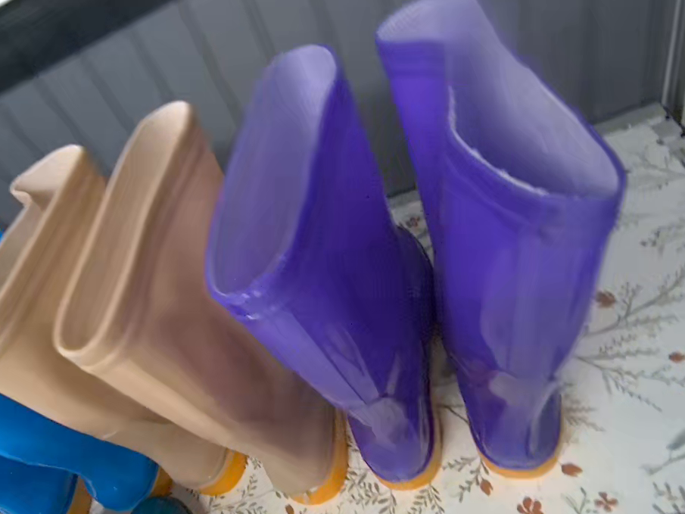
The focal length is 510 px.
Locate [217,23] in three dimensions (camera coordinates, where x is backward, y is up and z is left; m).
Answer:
(-0.481, 0.200, 0.119)

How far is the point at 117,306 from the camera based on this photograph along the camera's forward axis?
21.3 centimetres

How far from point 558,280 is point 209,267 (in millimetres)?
133

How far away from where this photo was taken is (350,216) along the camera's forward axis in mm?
255

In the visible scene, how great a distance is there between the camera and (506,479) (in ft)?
1.234

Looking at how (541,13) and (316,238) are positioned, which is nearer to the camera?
(316,238)

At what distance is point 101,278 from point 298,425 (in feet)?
0.593

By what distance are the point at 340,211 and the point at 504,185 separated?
0.084m

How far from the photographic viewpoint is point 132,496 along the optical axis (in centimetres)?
40.9

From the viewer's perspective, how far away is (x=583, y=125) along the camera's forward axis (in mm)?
187

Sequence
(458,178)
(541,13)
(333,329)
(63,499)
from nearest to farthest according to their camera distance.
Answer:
(458,178), (333,329), (63,499), (541,13)

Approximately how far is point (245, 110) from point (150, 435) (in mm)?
334

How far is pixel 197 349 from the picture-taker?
0.265m

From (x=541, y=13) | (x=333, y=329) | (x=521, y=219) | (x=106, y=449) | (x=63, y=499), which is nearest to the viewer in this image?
(x=521, y=219)

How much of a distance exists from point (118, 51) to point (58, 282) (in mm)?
287

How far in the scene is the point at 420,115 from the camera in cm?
28.2

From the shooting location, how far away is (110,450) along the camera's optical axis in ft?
1.270

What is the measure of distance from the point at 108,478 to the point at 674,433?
421 millimetres

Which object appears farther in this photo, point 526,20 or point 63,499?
point 526,20

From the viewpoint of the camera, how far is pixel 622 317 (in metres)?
0.431

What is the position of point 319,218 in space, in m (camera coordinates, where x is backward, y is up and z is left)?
(-0.220, 0.015, 0.012)

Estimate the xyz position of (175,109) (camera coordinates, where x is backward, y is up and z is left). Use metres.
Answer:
(-0.311, 0.084, 0.104)

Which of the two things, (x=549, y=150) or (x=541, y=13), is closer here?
(x=549, y=150)
